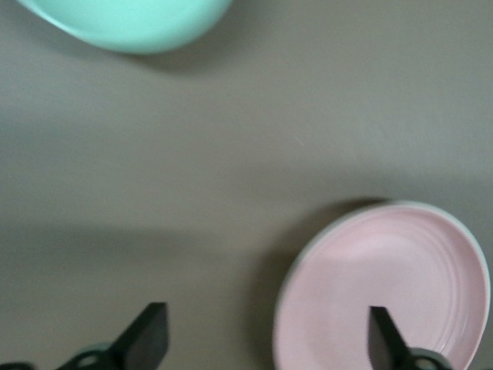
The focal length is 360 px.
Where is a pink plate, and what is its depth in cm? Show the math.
Pixel: (403, 257)
Endpoints: (274, 333), (487, 268)
Span in pixels = √((487 − 274)² + (333 − 268)²) = 223 px
Actual span ≈ 18.7 cm
Distance from the camera = focal length × actual span ÷ span in pixels = 360 × 18.7 ÷ 223 = 30.2 cm
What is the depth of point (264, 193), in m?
0.287
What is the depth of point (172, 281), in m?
0.284
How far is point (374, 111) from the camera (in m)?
0.295
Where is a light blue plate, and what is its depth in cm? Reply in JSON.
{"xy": [128, 10], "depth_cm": 23.2}
